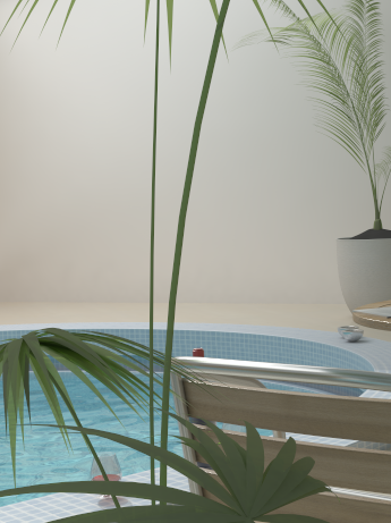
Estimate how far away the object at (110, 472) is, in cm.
320.2
